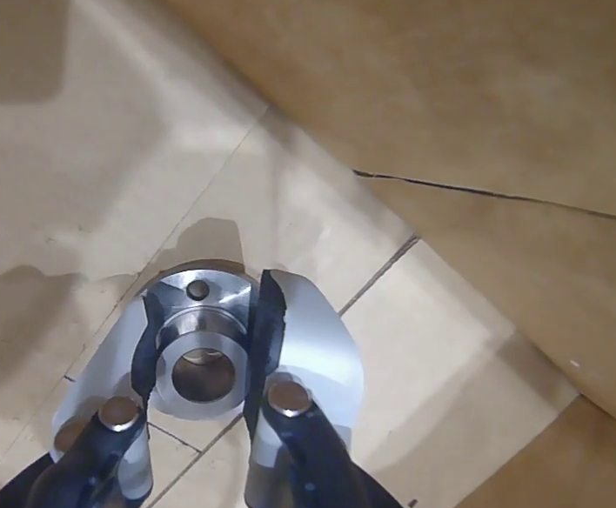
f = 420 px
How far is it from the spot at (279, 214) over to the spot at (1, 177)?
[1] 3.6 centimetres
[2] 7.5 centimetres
2
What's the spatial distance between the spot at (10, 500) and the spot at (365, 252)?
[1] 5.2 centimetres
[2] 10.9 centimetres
2
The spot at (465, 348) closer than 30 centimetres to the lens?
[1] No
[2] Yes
2
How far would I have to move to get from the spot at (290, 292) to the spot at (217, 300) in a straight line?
2.0 centimetres
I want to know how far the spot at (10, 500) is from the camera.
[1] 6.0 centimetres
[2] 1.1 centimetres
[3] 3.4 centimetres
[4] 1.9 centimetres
1
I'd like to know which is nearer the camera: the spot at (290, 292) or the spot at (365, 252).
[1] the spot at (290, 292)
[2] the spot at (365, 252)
1
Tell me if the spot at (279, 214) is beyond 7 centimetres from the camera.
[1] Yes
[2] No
1
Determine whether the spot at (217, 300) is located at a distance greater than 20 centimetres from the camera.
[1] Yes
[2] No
2
